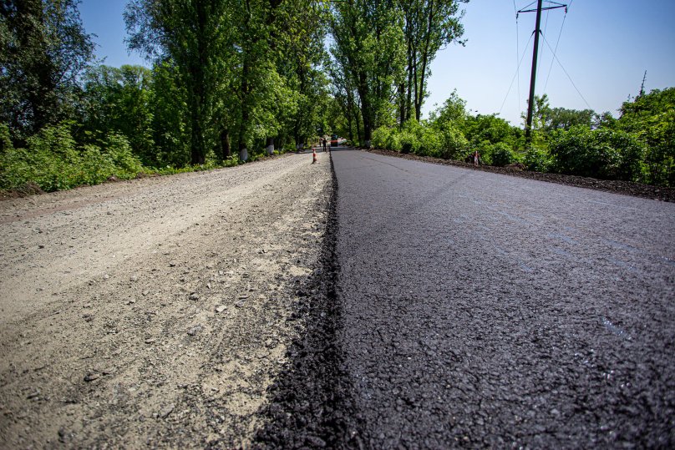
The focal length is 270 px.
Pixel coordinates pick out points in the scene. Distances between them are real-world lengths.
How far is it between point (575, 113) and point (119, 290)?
109 meters

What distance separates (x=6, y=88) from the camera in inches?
496

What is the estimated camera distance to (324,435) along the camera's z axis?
4.13 ft

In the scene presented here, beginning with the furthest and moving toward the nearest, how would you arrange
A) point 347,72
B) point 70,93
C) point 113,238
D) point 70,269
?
point 347,72 → point 70,93 → point 113,238 → point 70,269

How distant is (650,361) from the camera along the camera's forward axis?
1424 mm

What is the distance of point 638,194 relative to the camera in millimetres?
5504

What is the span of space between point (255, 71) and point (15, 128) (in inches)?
478

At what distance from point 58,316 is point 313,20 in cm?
2141

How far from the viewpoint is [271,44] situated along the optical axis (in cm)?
1955

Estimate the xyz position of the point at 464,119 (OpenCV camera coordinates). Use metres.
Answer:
(9.21, -7.66, 19.77)

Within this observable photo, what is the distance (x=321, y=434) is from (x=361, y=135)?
55.5 metres

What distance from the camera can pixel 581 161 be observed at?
7.92 metres

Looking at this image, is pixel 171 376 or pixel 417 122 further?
pixel 417 122

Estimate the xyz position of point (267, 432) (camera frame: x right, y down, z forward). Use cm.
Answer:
(-34, 102, 133)

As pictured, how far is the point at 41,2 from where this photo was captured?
14109mm

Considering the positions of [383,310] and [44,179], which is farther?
[44,179]

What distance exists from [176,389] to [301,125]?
134 feet

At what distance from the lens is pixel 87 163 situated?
31.3 feet

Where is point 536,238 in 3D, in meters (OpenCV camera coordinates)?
(2.43, 0.16, 3.31)

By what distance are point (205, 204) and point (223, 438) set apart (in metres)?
5.99

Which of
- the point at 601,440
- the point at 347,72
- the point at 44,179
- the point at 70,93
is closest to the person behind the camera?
the point at 601,440

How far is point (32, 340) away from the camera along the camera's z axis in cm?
213

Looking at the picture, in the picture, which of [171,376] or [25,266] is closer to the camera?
[171,376]
